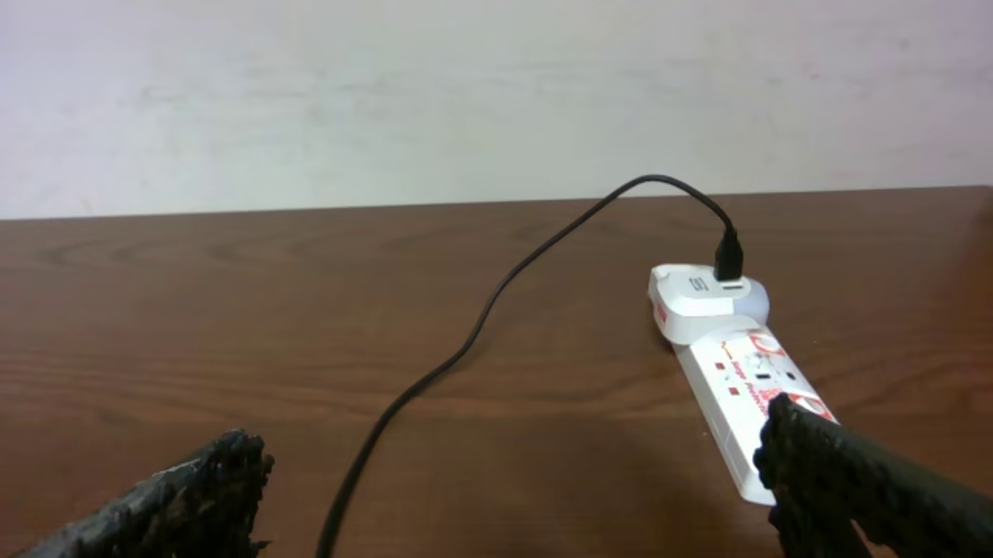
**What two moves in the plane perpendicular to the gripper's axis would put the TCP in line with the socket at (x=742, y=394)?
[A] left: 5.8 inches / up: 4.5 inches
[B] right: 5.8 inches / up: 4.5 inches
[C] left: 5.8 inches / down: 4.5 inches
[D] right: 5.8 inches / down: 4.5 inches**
D

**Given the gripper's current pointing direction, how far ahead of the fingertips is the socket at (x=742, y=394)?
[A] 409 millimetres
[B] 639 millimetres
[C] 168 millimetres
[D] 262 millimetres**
C

